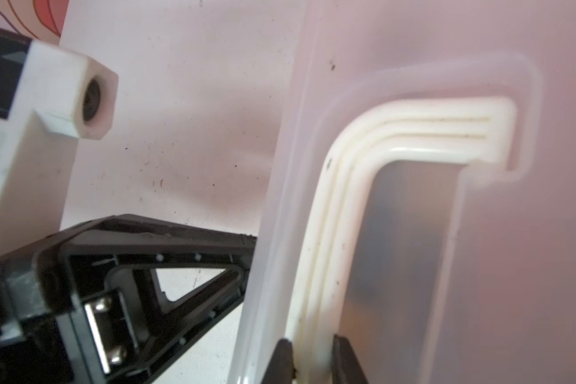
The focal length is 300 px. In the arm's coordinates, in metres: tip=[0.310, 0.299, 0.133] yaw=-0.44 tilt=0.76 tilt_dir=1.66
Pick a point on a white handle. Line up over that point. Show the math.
White handle: at (360, 142)
Spot straight below the gripper: (307, 353)
Error right in the picture ~ 0.019 m
Error up in the picture ~ 0.064 m
Picture right, in the arm's axes = (cos(yaw), sin(yaw)) = (cos(-0.44), sin(-0.44)) = (0.905, -0.426)
Picture up, in the arm's axes = (-sin(yaw), cos(yaw)) = (0.426, 0.905)
Move = error right * picture right + error up * picture up = 0.019 * (0.905, -0.426) + 0.064 * (0.426, 0.905) = (0.044, 0.050) m
Target = tip + move = (0.310, 0.299) + (0.044, 0.050) = (0.354, 0.349) m
Length of the move = sqrt(0.044**2 + 0.050**2) = 0.067 m
Already lined up (within 0.02 m)? 0.067 >= 0.02, so no
